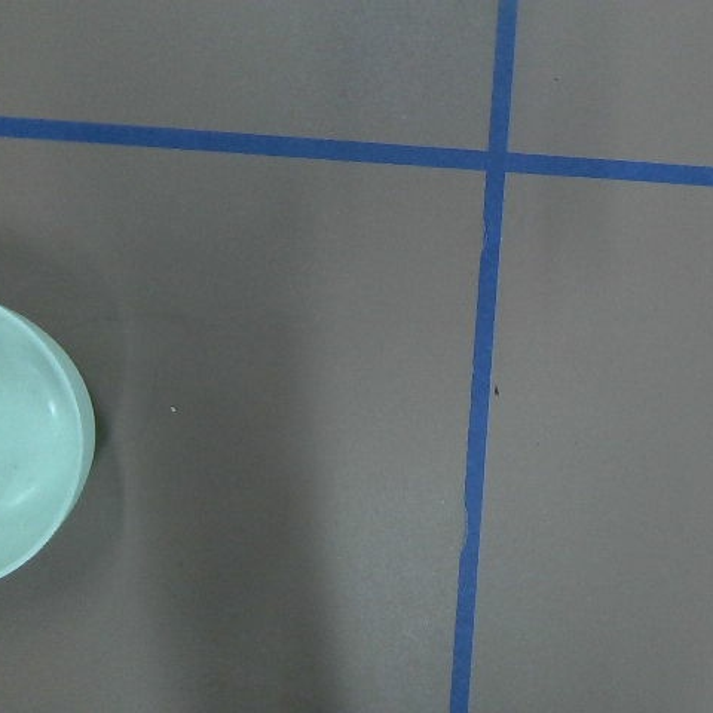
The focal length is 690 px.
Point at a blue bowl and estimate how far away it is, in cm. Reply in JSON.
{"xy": [24, 407], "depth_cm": 34.8}
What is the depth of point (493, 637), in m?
0.374
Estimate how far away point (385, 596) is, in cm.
37.0
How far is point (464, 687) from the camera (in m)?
0.375
